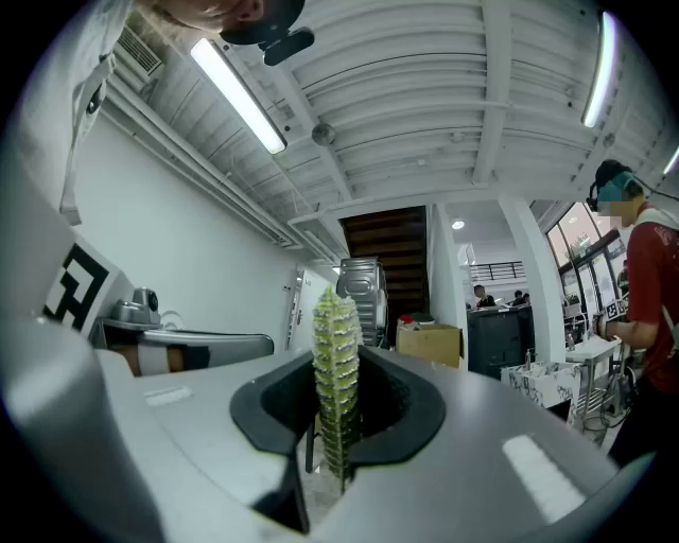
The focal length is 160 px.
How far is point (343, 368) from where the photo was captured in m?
0.080

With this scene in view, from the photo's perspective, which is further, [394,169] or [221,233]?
[221,233]

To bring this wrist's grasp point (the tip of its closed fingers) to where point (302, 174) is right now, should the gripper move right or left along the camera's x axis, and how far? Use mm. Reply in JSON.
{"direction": "left", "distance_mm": 514}

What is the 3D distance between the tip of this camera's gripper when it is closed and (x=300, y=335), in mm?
3558

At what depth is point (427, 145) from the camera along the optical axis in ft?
4.444

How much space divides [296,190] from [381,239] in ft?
4.803

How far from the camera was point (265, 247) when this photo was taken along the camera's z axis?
2.726m

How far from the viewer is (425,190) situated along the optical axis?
1.669 metres

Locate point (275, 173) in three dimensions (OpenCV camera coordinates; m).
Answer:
(-0.896, -1.219, 1.840)

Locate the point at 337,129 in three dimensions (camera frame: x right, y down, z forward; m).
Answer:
(-0.057, -1.374, 1.327)

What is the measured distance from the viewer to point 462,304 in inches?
52.00

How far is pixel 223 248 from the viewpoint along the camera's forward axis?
2003mm

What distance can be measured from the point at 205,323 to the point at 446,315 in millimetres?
3047

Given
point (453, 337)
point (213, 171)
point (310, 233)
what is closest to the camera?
point (453, 337)

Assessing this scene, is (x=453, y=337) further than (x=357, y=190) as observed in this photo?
No

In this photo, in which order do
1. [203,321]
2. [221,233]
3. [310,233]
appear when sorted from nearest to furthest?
[203,321], [221,233], [310,233]

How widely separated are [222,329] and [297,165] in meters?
2.413

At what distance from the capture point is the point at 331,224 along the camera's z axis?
7.932 ft

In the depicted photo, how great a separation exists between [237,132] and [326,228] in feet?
5.855

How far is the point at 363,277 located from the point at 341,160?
1.400 metres

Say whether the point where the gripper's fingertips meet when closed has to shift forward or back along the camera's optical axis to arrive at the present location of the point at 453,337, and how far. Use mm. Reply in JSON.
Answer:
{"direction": "forward", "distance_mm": 978}

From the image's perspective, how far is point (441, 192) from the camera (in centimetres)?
161.3

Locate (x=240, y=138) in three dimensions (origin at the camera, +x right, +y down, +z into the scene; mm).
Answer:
(-1161, -1438, 1327)

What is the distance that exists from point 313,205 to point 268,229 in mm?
943

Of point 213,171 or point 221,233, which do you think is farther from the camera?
point 221,233

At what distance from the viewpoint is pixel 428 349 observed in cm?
113.4

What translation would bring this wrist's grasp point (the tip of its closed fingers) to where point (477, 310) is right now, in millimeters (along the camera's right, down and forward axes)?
(1401, 406, 1238)
